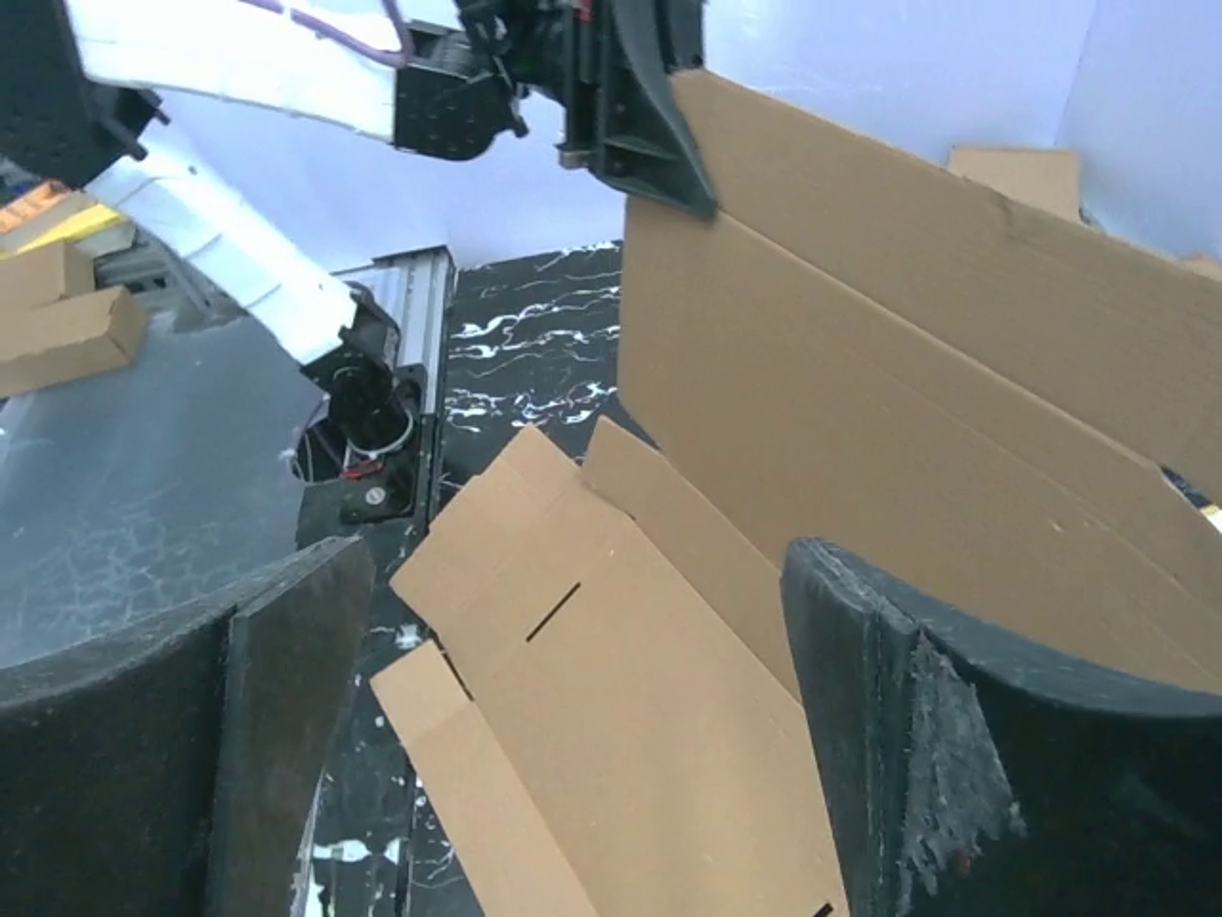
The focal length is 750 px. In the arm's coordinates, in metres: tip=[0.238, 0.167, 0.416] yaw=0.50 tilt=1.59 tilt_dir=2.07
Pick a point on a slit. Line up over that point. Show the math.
Slit: at (569, 593)
Where the gripper would land: below the image
Offset right in the image ~ -0.061 m
Offset up in the image ~ 0.205 m
Image right, in the arm's axes = (cos(yaw), sin(yaw)) = (cos(0.50), sin(0.50)) = (0.878, 0.479)
Image up, in the arm's axes = (-sin(yaw), cos(yaw)) = (-0.479, 0.878)
Move = offset right * image right + offset up * image up = -0.061 * (0.878, 0.479) + 0.205 * (-0.479, 0.878) = (-0.152, 0.151) m
Goal = tip + move = (0.238, 0.167) + (-0.152, 0.151) = (0.086, 0.318) m
Length of the move = sqrt((-0.152)**2 + 0.151**2) = 0.214 m
Lined up before the move (within 0.02 m)? 0.214 >= 0.02, so no
